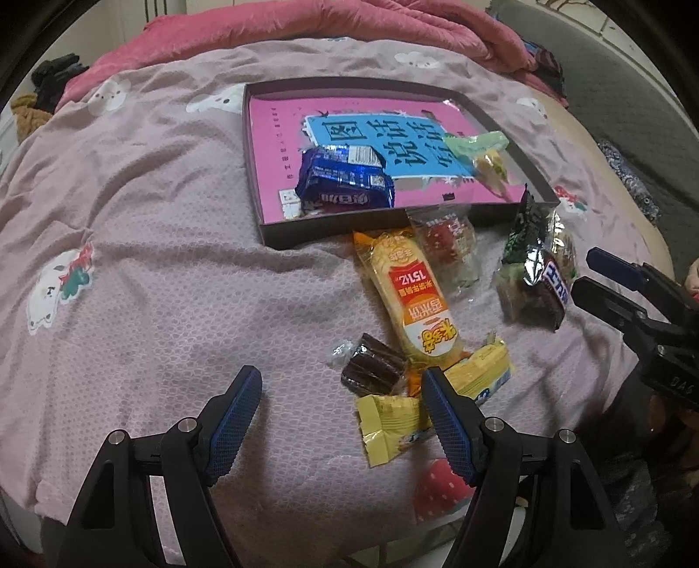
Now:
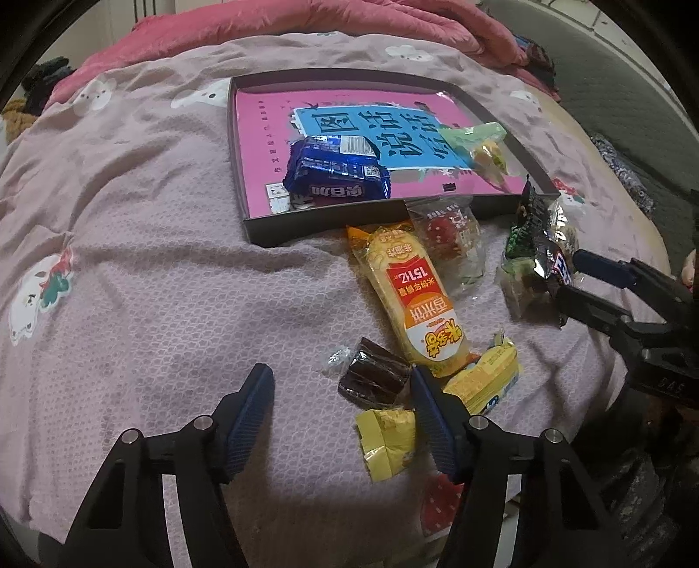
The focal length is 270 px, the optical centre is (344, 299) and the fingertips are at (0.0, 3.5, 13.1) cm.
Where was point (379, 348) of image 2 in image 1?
[379, 343]
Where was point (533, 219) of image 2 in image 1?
[529, 226]
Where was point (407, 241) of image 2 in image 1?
[408, 246]
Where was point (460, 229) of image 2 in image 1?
[457, 236]
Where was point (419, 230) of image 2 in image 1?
[419, 236]
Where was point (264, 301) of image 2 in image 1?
[276, 298]
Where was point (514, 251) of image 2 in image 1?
[511, 256]
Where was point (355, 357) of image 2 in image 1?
[356, 350]
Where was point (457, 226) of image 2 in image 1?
[454, 234]
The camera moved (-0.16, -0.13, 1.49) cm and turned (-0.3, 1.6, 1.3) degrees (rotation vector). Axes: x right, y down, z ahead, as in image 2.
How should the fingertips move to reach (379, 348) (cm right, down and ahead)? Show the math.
Match in image 1: (379, 343)
Lens distortion: small
With the camera's turn undone = (379, 343) rotated by (0.3, -1.6, -1.3) degrees = (372, 341)
Parallax in x = 372 - 379 = -7 px, too small to triangulate
Estimated depth: about 12.6 cm
Right of the camera = (x - centre x) * depth / focal length = (379 - 344) * 12.6 / 270 = 1.6 cm
Down from the camera = (y - centre y) * depth / focal length = (348 - 299) * 12.6 / 270 = 2.3 cm
Offset = (right, down, depth) - fingertips = (1.6, 2.3, 12.6) - (0.0, 3.5, 13.1) = (1.6, -1.2, -0.5) cm
Would the fingertips close on that exact spot? maybe
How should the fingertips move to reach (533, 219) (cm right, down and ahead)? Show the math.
Match in image 1: (529, 226)
Lens distortion: too large to triangulate
Estimated depth: about 16.3 cm
Right of the camera: about 14.5 cm
Down from the camera: about -6.1 cm
Offset = (right, down, depth) - fingertips = (14.5, -6.1, 16.3) - (0.0, 3.5, 13.1) = (14.5, -9.6, 3.2) cm
Would the fingertips close on that exact spot? no
